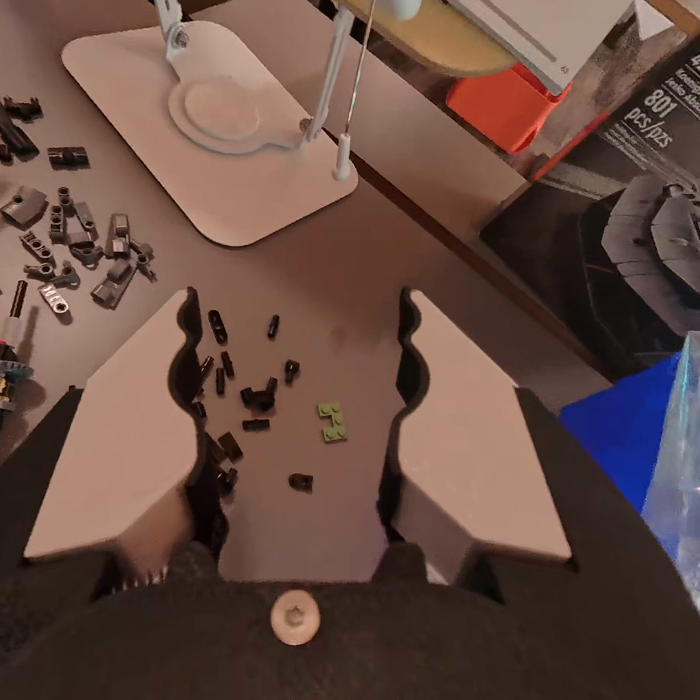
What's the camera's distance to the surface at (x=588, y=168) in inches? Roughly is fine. I'd estimate 13 inches.
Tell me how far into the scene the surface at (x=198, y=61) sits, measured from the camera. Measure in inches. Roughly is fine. Estimated at 13 inches.
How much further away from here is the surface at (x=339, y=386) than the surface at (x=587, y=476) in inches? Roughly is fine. 8 inches, approximately.
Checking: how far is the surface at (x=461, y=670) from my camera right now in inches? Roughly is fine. Close to 2 inches.
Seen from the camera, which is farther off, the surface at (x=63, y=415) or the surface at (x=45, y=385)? It would be the surface at (x=45, y=385).
